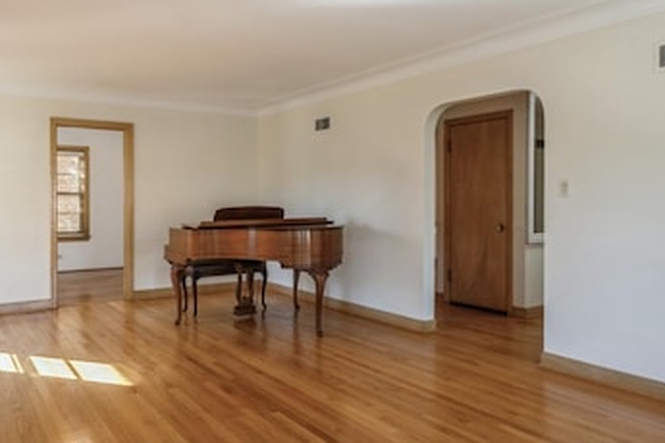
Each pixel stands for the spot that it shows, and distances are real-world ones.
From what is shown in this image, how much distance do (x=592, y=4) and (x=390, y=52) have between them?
5.37ft

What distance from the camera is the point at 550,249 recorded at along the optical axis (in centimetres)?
413

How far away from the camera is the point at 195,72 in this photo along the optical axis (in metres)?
5.26

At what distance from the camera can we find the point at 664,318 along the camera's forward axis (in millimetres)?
3535

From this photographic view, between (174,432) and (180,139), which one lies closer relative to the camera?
(174,432)

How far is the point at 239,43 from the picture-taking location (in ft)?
14.2

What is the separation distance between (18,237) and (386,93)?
4.22 metres

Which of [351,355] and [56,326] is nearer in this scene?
[351,355]

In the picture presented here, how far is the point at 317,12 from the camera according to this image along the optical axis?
3654 mm

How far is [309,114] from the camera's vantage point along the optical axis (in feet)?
21.5

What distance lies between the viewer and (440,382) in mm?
3767

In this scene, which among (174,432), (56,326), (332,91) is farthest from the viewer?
(332,91)

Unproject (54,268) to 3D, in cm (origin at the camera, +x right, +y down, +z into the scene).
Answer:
(-314, 53, 588)

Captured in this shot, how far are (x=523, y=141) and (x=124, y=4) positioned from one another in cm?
422

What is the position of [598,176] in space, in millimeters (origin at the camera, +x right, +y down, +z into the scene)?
(1786, -312, 3824)

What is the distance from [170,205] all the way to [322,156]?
207 centimetres

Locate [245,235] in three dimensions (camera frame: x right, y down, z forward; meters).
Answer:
(-0.81, 0.13, 4.89)

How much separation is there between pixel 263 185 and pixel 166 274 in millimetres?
1761

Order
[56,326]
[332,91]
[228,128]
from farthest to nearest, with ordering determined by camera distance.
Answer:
[228,128], [332,91], [56,326]

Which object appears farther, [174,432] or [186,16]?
[186,16]

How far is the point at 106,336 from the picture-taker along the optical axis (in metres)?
4.76

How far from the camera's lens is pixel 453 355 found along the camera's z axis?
445cm

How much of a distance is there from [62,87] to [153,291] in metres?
2.62
